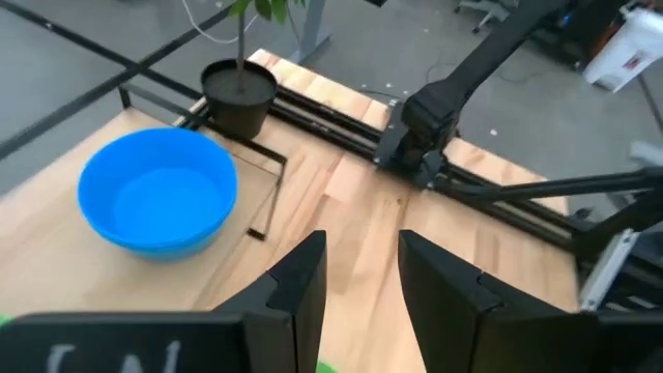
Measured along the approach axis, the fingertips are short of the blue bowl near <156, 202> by 19.0 cm.
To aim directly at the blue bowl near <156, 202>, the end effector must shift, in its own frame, down.
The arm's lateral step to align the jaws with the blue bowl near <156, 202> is 17.6 cm to the left.
